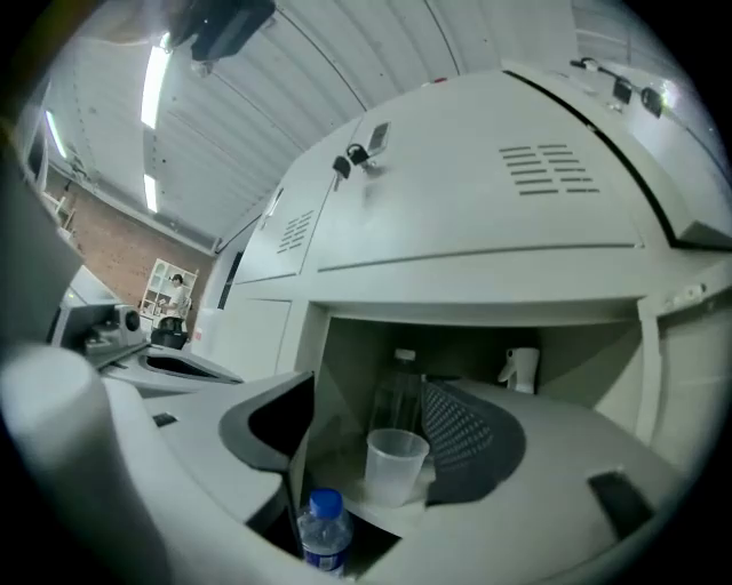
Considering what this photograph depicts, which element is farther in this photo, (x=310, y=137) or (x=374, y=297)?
(x=310, y=137)

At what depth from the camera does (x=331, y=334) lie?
17.6cm

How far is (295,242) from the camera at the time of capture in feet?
0.723

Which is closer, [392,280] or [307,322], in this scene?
[392,280]

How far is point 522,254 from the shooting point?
3.05 inches

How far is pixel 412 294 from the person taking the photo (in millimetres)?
108

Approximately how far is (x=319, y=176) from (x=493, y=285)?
1.027ft

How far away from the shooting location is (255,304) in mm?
230

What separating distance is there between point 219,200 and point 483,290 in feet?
10.700

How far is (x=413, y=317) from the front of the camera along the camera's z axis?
122mm

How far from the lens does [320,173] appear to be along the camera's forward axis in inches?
10.68

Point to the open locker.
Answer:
[458, 349]

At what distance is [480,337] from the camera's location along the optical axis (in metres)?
0.309

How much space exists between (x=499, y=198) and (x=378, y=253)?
0.321ft

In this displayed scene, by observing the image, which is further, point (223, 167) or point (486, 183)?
point (223, 167)

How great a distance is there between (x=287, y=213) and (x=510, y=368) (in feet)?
1.538

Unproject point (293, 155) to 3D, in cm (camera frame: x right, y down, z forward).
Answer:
(-72.6, -133.4, 137.8)

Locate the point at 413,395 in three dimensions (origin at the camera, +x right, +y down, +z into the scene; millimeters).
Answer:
(83, 188, 274)
